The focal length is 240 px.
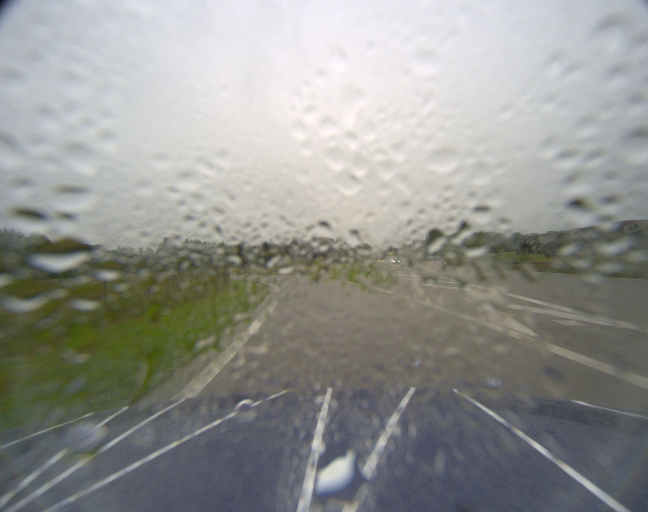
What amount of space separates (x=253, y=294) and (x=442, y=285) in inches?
421

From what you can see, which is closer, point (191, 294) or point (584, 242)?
point (191, 294)

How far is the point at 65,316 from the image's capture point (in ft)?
20.5

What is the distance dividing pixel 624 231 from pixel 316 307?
2843cm

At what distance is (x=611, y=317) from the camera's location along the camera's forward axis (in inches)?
221

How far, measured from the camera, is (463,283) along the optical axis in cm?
1381

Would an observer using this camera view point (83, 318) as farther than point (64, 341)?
Yes

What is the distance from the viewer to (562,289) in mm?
10016

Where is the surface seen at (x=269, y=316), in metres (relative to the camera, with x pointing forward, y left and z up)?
(7.98, 1.78, -1.98)

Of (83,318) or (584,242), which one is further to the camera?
(584,242)

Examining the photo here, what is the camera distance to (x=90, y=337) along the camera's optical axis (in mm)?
6381

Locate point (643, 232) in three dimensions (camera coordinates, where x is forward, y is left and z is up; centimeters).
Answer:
(1896, -2552, 189)

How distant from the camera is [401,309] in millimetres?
7737

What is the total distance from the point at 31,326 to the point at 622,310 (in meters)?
14.3

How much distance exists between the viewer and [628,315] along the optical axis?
18.6ft

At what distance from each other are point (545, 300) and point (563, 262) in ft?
46.1

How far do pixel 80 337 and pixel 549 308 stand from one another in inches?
494

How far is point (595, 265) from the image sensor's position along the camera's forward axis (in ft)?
47.4

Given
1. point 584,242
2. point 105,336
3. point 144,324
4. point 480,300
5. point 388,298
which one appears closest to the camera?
point 105,336

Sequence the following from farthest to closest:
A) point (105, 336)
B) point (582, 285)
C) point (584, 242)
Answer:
point (584, 242)
point (582, 285)
point (105, 336)

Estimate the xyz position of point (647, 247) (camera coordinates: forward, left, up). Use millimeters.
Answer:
(18524, -25330, 648)

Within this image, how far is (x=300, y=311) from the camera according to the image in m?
8.44

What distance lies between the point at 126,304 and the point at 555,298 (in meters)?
14.4
